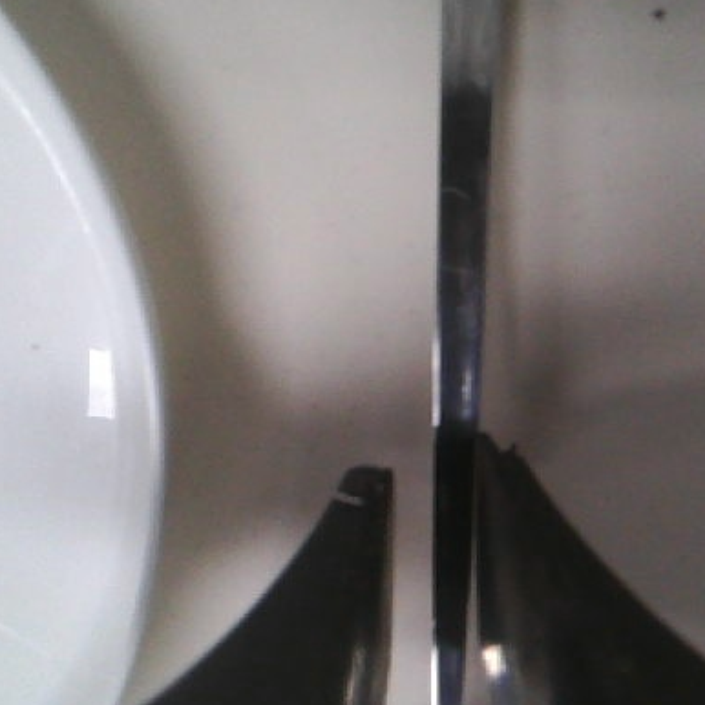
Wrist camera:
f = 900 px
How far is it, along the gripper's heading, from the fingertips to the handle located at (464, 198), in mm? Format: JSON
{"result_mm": 28}
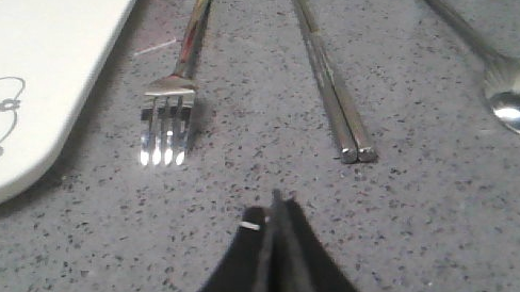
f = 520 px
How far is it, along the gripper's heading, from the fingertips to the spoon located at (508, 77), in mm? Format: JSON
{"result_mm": 148}
